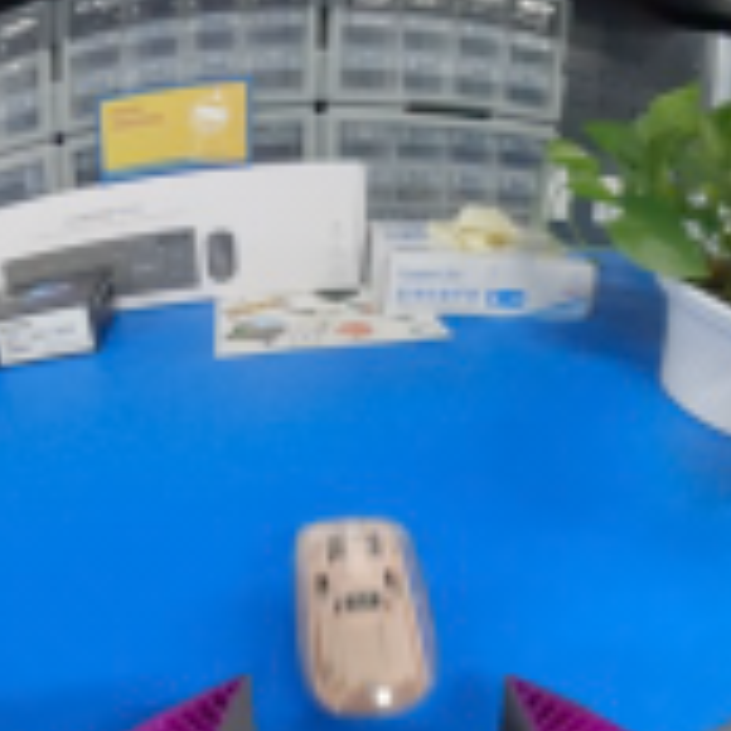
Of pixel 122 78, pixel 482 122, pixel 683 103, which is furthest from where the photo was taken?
pixel 482 122

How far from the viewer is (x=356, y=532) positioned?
0.26 metres

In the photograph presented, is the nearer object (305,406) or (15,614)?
(15,614)

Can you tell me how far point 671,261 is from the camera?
34.4 cm

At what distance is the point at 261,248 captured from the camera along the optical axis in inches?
21.91

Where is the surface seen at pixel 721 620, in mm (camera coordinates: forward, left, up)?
(229, -196, -128)

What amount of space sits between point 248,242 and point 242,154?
0.308ft

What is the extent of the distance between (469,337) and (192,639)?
0.37 m

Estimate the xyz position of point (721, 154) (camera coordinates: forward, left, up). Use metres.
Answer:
(0.407, -0.326, 0.217)

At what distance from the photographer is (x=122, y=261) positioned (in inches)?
20.86

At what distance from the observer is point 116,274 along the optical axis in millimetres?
535

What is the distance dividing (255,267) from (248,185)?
8.9 centimetres

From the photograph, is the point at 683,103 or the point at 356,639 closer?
the point at 356,639

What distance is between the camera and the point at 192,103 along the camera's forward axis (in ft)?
1.55

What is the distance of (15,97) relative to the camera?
1.535 ft

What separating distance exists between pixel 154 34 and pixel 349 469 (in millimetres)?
502

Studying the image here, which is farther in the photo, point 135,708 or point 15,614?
point 15,614

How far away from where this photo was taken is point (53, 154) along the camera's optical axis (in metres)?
0.51

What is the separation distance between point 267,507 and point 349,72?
0.48 meters

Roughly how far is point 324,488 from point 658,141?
14.47 inches

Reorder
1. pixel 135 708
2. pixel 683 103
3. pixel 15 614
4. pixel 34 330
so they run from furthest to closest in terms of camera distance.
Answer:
pixel 34 330 → pixel 683 103 → pixel 15 614 → pixel 135 708

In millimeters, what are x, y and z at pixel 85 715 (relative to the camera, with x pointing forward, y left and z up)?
(179, 124, -144)

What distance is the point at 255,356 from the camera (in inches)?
18.41
